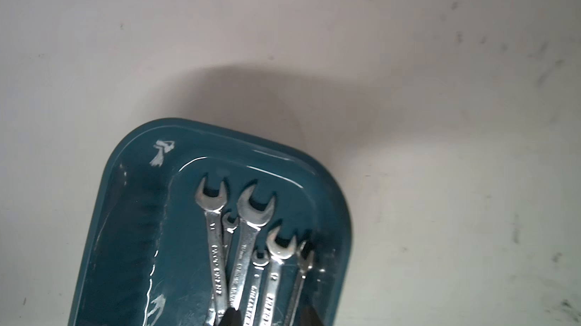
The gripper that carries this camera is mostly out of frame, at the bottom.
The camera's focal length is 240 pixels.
Q1. Please say whether the small wrench near (305, 261) lies to the right of the robot's hand. Write 1 for yes and 0 for no.
A1. 1

Q2. What is the forward (approach-axis) distance from the jaw tips to the small wrench near (305, 261)? Give it in metres.
A2. 0.090

